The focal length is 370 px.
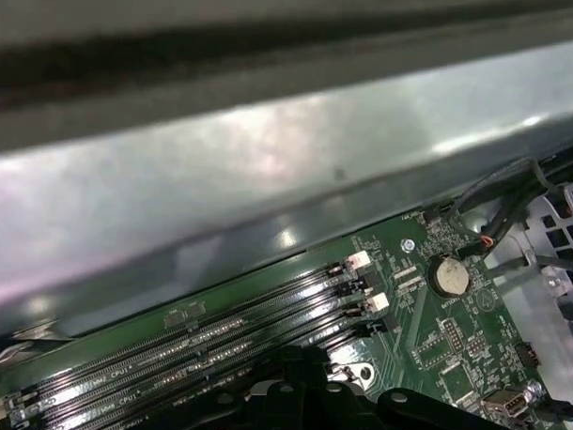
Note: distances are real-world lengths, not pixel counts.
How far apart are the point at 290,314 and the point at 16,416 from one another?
0.107 metres

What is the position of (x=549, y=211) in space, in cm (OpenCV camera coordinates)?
(16.5, -0.2, 23.5)

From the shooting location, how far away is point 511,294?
0.755 feet

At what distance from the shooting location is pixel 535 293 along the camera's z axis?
0.235 meters

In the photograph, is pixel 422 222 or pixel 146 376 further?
pixel 422 222

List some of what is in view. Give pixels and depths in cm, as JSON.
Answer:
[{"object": "coin battery", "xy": [448, 276], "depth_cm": 19.5}]

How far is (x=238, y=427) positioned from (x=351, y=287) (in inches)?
3.60

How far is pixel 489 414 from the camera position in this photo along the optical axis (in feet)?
0.610

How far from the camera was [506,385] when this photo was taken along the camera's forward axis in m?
0.194

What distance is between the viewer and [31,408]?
128mm

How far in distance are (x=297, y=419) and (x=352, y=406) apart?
0.061ft

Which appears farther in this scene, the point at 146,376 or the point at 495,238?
the point at 495,238

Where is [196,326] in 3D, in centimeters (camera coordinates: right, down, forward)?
(-3.8, 4.7, 15.6)

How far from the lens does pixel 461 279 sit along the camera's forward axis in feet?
0.647

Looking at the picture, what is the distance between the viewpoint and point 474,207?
9.54 inches

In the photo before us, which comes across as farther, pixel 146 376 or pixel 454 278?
pixel 454 278

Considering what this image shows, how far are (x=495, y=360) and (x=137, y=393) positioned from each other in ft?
0.582

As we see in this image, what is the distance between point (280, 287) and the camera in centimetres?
17.2
